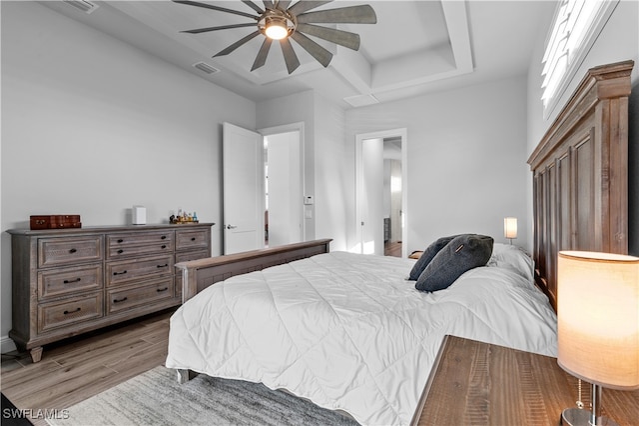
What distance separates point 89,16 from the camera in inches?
112

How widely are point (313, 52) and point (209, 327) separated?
2.13 meters

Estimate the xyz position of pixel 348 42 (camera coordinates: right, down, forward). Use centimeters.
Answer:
(22, -129, 235)

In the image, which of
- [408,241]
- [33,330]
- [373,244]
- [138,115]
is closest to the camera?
[33,330]

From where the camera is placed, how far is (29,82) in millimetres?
2623

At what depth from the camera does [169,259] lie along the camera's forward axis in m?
3.28

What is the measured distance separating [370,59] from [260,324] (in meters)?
3.65

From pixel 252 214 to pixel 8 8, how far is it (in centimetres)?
314

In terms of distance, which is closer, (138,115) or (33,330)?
(33,330)

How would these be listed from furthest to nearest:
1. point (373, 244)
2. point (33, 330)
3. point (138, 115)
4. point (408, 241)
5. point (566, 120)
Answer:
point (373, 244) > point (408, 241) > point (138, 115) > point (33, 330) > point (566, 120)

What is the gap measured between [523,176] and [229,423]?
407 centimetres

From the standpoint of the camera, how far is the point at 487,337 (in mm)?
1310

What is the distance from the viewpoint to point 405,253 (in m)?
4.63

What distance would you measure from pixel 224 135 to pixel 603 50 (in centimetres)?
384

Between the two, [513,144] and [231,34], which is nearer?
[231,34]

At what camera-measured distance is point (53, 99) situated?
2.76 m

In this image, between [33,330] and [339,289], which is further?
[33,330]

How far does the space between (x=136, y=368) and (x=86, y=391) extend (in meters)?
0.32

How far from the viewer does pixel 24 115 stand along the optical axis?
259 cm

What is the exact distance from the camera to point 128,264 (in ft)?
9.58

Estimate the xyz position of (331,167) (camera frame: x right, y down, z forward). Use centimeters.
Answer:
(19, -70, 477)

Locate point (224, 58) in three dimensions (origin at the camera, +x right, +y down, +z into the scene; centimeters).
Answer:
(-106, -172, 345)

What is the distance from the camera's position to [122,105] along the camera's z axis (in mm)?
3260
